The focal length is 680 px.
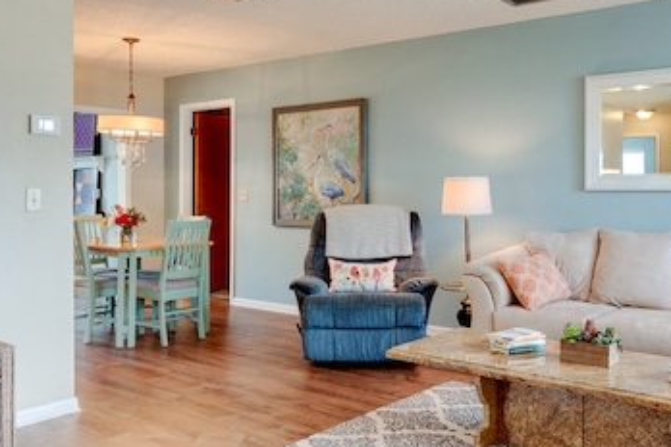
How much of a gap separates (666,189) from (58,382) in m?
3.85

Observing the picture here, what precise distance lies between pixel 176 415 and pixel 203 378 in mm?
698

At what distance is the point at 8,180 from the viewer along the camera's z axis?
351 cm

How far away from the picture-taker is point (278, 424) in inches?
139

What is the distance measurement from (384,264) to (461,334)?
152 cm

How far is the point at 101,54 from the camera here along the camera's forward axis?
6.44 m

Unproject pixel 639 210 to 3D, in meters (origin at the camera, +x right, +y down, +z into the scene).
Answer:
(2.07, -0.09, 4.53)

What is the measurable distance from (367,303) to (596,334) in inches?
73.8

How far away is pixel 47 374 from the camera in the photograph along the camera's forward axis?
3.68 metres

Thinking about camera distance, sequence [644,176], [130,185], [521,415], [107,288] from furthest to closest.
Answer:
[130,185], [107,288], [644,176], [521,415]

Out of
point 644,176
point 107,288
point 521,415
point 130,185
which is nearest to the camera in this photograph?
point 521,415

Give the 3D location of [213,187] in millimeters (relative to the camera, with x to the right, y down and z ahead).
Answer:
(-1386, -419, 7881)

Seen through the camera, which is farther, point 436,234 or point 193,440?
point 436,234

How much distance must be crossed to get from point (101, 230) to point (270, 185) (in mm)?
1622

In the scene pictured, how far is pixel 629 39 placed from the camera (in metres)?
4.49

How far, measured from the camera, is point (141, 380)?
4379 millimetres

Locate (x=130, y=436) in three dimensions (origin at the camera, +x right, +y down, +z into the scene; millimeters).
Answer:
(-978, 1016, 3407)

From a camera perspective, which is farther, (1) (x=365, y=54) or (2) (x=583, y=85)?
(1) (x=365, y=54)

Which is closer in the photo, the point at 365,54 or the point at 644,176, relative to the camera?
the point at 644,176

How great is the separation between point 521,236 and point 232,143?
129 inches

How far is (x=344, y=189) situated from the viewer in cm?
621

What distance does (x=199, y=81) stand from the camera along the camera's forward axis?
7376 millimetres

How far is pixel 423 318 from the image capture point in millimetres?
4561
